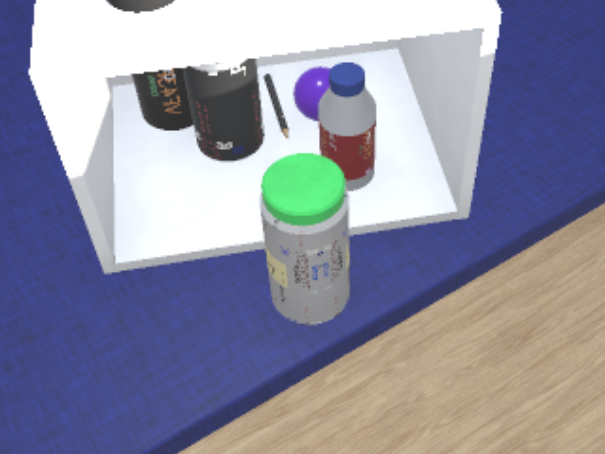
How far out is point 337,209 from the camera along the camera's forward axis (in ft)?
2.004

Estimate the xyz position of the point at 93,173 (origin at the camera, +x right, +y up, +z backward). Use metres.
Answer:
(-0.172, 0.046, -0.702)

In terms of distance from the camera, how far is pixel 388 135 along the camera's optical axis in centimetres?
82.9

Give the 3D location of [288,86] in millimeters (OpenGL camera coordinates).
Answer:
(-14, 149, -880)

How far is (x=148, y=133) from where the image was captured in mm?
845

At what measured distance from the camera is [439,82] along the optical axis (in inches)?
29.73

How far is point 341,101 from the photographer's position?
71.2 centimetres

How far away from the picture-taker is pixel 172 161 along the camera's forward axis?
0.819m

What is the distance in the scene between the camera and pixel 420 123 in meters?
0.837

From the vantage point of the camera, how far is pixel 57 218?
0.796 metres

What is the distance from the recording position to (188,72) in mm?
738

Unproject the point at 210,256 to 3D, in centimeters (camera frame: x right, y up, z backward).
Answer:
(-8.1, -2.5, -75.9)
